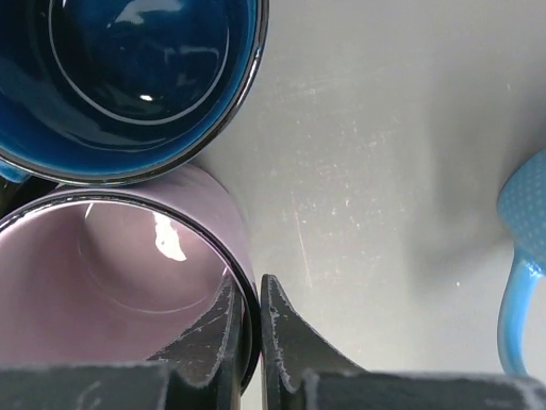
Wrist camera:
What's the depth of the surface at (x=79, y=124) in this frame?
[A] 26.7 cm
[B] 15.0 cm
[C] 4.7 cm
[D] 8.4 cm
B
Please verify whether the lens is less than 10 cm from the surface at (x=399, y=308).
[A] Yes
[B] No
B
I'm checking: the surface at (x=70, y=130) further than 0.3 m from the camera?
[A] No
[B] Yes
A
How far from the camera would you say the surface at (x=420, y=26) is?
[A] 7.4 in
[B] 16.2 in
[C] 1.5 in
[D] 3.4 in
A
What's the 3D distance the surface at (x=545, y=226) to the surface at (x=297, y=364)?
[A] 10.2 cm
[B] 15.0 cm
B
